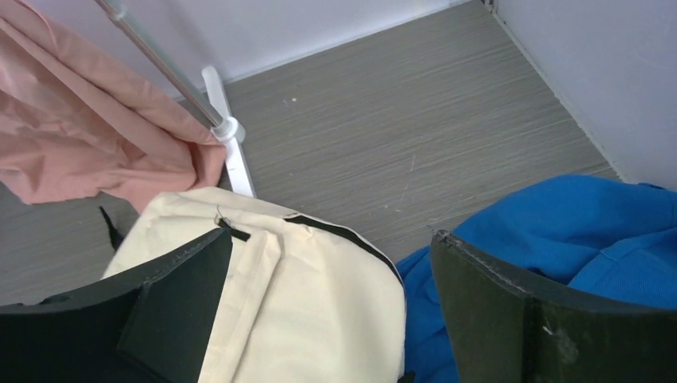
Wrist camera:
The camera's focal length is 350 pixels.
Could you tell me how far apart the surface at 546,319 and the surface at 620,112 really are? Give it in m. No need to be exact. Answer: 0.50 metres
Guess how far the surface at 544,33 is from the lens. Give it in m. No need to be exact. Answer: 0.52 metres
How far apart, point to point, are the surface at 544,33 and the surface at 489,307? Give it in m. No need to be exact. Answer: 0.59 metres
Please tell me whether the surface at 394,94 or the surface at 489,307 is farther from the camera. Answer: The surface at 394,94
Range to the surface at 546,319? Give it in m. No need to be exact. Answer: 0.07 metres
Say the depth of the surface at 115,77. Give it in m. No need to be exact. Answer: 0.38 metres
When you look at this photo, can you tell me which of the two, the surface at 620,112 or the surface at 527,87, is positioned farther away from the camera that took it? Answer: The surface at 527,87
Please compute the straight-line distance between the surface at 527,87 and the surface at 394,94. Give it in m. No need to be exact. Answer: 0.21 metres
